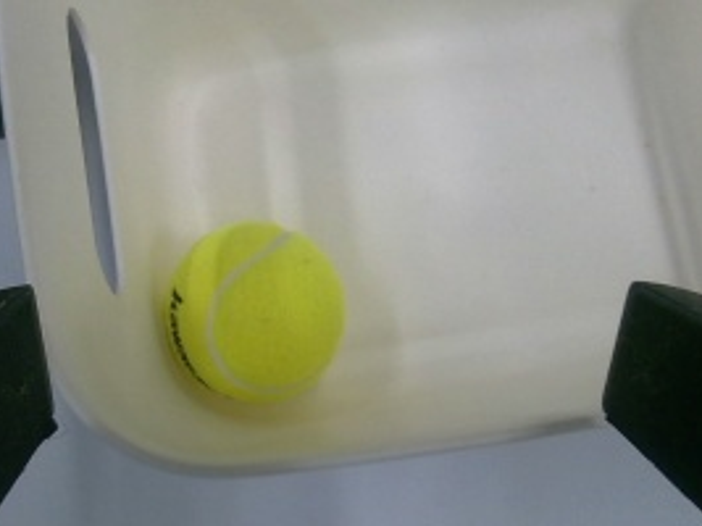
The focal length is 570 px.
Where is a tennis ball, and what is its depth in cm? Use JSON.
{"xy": [256, 311], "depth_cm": 20.1}
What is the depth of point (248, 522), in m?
0.245
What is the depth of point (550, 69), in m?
0.274
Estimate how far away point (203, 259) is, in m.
0.206
